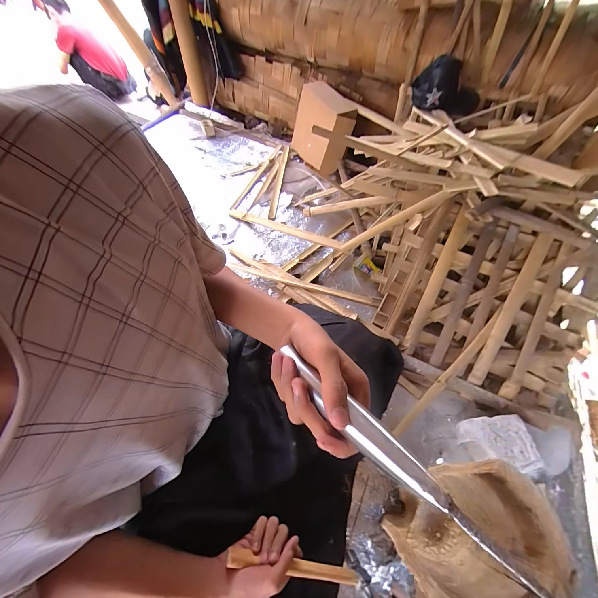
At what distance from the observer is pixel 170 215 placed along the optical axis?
0.228m

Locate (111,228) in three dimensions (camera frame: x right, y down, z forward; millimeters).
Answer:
(-131, -49, 184)

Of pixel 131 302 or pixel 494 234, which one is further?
pixel 494 234

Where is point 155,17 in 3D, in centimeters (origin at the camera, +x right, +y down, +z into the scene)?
(-56.9, -111.7, 104.0)

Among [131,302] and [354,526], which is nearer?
[131,302]

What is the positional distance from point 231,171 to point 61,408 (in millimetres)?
1176

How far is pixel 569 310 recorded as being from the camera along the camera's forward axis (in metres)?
0.722

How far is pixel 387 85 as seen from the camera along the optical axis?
3.870ft

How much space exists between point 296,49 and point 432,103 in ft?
2.014

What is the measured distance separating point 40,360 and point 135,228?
0.104 metres

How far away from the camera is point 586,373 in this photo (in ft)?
4.228

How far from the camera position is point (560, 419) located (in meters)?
0.670

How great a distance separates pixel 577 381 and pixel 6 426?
190.5cm

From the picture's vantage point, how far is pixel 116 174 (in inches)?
7.16

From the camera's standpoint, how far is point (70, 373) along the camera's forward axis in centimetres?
16.3

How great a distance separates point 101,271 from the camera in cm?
17.7

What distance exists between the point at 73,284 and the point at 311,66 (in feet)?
4.596

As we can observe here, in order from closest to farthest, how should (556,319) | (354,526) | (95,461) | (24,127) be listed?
1. (24,127)
2. (95,461)
3. (354,526)
4. (556,319)

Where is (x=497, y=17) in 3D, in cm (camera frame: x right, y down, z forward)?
(66.1, -94.0, 87.6)

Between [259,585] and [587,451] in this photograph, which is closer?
[259,585]

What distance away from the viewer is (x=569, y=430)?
0.660 m

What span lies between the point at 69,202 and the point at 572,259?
1024 millimetres

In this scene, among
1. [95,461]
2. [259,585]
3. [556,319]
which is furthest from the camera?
[556,319]
